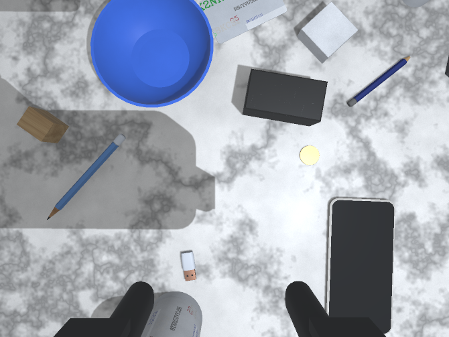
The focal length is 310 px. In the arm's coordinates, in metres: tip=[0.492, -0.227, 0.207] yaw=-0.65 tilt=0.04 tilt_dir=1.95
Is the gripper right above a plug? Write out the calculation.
Plug: at (188, 265)
Going straight down, the gripper lands at: (224, 223)
Gap right in the picture ~ -0.040 m
Gap up in the picture ~ -0.045 m
Picture right, in the arm's axes = (cos(yaw), sin(yaw)) = (cos(-0.65), sin(-0.65)) = (0.796, -0.605)
Picture up, in the arm's axes = (-sin(yaw), cos(yaw)) = (0.605, 0.796)
Move = gap right * picture right + gap up * picture up = -0.040 * (0.796, -0.605) + (-0.045) * (0.605, 0.796) = (-0.059, -0.012) m
Goal = tip + move = (0.492, -0.227) + (-0.059, -0.012) = (0.433, -0.239) m
Distance to move = sqrt((-0.059)**2 + (-0.012)**2) = 0.060 m
Lined up (within 0.02 m)? 0.060 >= 0.02, so no
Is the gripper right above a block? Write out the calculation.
Block: at (285, 98)
Going straight down, the gripper lands at: (224, 223)
Gap right in the picture ~ 0.060 m
Gap up in the picture ~ 0.132 m
Picture right, in the arm's axes = (cos(yaw), sin(yaw)) = (cos(-0.65), sin(-0.65)) = (0.796, -0.605)
Picture up, in the arm's axes = (-sin(yaw), cos(yaw)) = (0.605, 0.796)
Move = gap right * picture right + gap up * picture up = 0.060 * (0.796, -0.605) + 0.132 * (0.605, 0.796) = (0.128, 0.069) m
Goal = tip + move = (0.492, -0.227) + (0.128, 0.069) = (0.620, -0.158) m
Distance to move = sqrt(0.128**2 + 0.069**2) = 0.145 m
Lined up (within 0.02 m)? 0.145 >= 0.02, so no
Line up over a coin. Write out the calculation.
Coin: at (309, 155)
Going straight down, the gripper lands at: (224, 223)
Gap right in the picture ~ 0.095 m
Gap up in the picture ~ 0.077 m
Picture right, in the arm's axes = (cos(yaw), sin(yaw)) = (cos(-0.65), sin(-0.65)) = (0.796, -0.605)
Picture up, in the arm's axes = (-sin(yaw), cos(yaw)) = (0.605, 0.796)
Move = gap right * picture right + gap up * picture up = 0.095 * (0.796, -0.605) + 0.077 * (0.605, 0.796) = (0.122, 0.004) m
Goal = tip + move = (0.492, -0.227) + (0.122, 0.004) = (0.614, -0.223) m
Distance to move = sqrt(0.122**2 + 0.004**2) = 0.122 m
Already lined up (within 0.02 m)? 0.122 >= 0.02, so no
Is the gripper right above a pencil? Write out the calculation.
Pencil: at (88, 174)
Going straight down, the gripper lands at: (224, 223)
Gap right in the picture ~ -0.152 m
Gap up in the picture ~ 0.055 m
Picture right, in the arm's axes = (cos(yaw), sin(yaw)) = (cos(-0.65), sin(-0.65)) = (0.796, -0.605)
Picture up, in the arm's axes = (-sin(yaw), cos(yaw)) = (0.605, 0.796)
Move = gap right * picture right + gap up * picture up = -0.152 * (0.796, -0.605) + 0.055 * (0.605, 0.796) = (-0.088, 0.136) m
Goal = tip + move = (0.492, -0.227) + (-0.088, 0.136) = (0.404, -0.091) m
Distance to move = sqrt((-0.088)**2 + 0.136**2) = 0.162 m
Lined up (within 0.02 m)? 0.162 >= 0.02, so no
